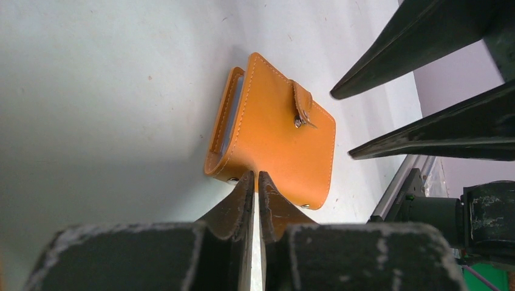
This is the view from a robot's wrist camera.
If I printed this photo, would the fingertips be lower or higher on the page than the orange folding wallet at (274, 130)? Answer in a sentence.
The fingertips are lower in the photo.
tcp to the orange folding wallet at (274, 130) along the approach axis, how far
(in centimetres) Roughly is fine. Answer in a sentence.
Counting only the direction the gripper points, the orange folding wallet at (274, 130) is ahead of the jaw tips by 3cm.
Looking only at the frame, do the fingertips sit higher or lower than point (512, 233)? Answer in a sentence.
In the frame, the fingertips appear higher than point (512, 233).
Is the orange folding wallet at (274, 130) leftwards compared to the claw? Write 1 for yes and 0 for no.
0
